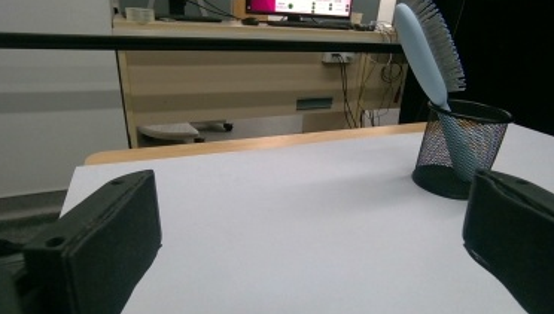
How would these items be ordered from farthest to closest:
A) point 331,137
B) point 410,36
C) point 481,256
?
point 331,137 > point 410,36 > point 481,256

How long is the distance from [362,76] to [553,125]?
0.841m

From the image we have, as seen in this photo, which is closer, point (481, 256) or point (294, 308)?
point (481, 256)

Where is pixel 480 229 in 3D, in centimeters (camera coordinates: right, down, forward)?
(5.4, 1.9, 8.5)

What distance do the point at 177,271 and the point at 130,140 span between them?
1283 mm

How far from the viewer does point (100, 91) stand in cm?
126.3

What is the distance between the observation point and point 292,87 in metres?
1.613

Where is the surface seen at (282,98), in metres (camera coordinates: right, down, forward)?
(0.026, -0.290, 1.626)

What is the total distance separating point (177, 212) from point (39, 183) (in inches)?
52.05

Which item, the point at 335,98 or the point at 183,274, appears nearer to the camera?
the point at 183,274

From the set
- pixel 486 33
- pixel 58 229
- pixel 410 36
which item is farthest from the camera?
pixel 486 33

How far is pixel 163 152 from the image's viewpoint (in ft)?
1.606

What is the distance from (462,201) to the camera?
1.212ft

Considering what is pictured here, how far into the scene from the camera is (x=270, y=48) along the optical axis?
1.157m

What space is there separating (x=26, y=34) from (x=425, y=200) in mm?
1059

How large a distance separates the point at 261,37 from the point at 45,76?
0.848 meters

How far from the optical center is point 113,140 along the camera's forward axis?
53.22 inches

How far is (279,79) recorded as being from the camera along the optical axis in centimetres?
156.8

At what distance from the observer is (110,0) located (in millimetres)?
1185

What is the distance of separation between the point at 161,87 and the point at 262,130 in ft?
3.433

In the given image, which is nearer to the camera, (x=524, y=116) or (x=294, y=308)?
(x=294, y=308)

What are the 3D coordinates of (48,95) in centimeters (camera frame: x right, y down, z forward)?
(-85.4, -22.8, 119.9)

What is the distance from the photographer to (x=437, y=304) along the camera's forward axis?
231 mm
